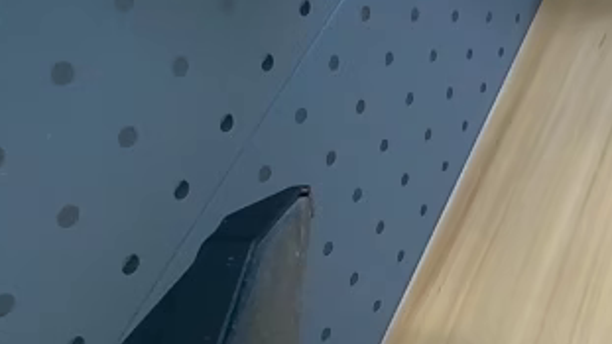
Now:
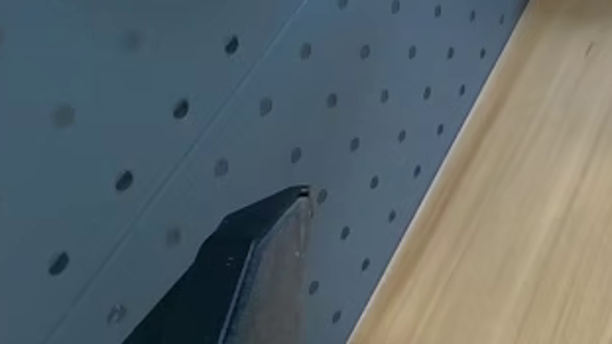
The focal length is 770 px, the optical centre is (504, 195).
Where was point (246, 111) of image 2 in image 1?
[284, 120]
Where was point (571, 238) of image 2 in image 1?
[592, 222]
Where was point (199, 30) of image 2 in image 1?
[238, 51]
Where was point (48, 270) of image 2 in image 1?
[121, 270]
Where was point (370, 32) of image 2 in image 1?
[392, 40]
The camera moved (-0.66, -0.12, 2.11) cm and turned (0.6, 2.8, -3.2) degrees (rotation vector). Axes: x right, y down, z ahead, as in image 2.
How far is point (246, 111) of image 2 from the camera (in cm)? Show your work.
Same point in image 1: (284, 120)
Lens distortion: small
Without the rotation = (284, 120) rotated by (-0.6, -2.8, 3.2) degrees = (247, 114)
Shift in y = 114 - 111 = 3 px, too small to triangulate
Depth by eye ≈ 22.6 cm
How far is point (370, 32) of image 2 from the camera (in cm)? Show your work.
Same point in image 1: (392, 40)
Lens distortion: small
Without the rotation = (392, 40) rotated by (-0.6, -2.8, 3.2) degrees = (362, 40)
Shift in x = 362 - 370 = -8 px, too small to triangulate
Depth by eye ≈ 27.8 cm
